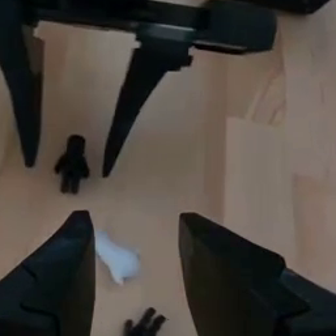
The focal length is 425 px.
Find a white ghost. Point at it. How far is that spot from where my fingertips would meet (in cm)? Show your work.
Where the fingertips would meet: pixel (146, 236), depth ≈ 11.0 cm
White ghost: pixel (117, 255), depth ≈ 23.3 cm
Forward = object depth - fingertip depth = 23.3 - 11.0 = 12.3 cm
Right of the fingertips ≈ -0.5 cm
Down from the fingertips ≈ 3.2 cm
Distance = sqrt(forward^2 + right^2 + down^2) = sqrt(12.3^2 + (-0.5)^2 + 3.2^2) = 12.7 cm
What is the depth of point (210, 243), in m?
0.086
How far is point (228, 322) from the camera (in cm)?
7.7
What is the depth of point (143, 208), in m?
0.253
